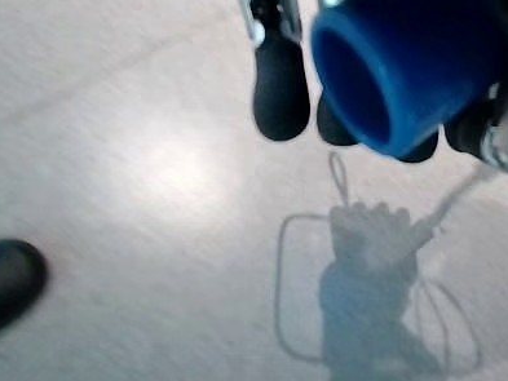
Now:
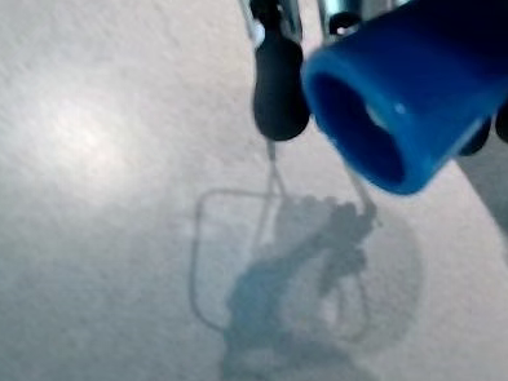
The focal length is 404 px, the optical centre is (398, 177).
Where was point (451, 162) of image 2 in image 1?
out of view
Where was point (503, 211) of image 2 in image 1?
out of view
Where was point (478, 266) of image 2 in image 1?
out of view
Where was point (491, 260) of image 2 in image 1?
out of view
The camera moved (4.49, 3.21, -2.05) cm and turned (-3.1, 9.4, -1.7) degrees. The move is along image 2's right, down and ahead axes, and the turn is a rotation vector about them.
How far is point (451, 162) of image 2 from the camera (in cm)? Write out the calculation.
Same point in image 1: out of view, so can't triangulate
Depth by eye ≈ 48.6 cm
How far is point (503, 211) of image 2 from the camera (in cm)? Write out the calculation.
Same point in image 1: out of view, so can't triangulate
Depth by eye ≈ 50.2 cm
